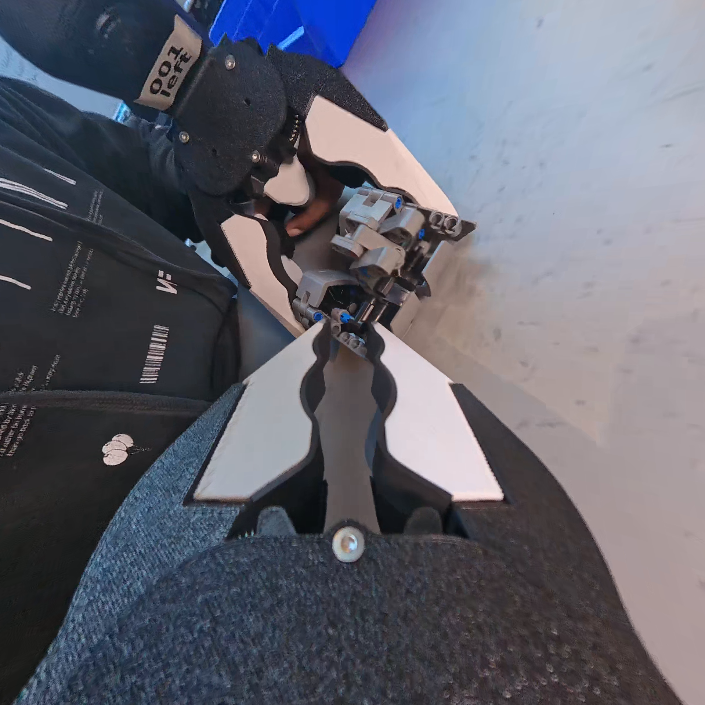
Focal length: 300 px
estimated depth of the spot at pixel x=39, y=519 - 14.4 centimeters
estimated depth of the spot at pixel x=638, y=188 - 11.8 centimeters
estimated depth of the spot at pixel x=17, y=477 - 14.2 centimeters
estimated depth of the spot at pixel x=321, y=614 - 4.3 centimeters
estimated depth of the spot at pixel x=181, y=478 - 6.6 centimeters
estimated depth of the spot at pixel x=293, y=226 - 23.5 centimeters
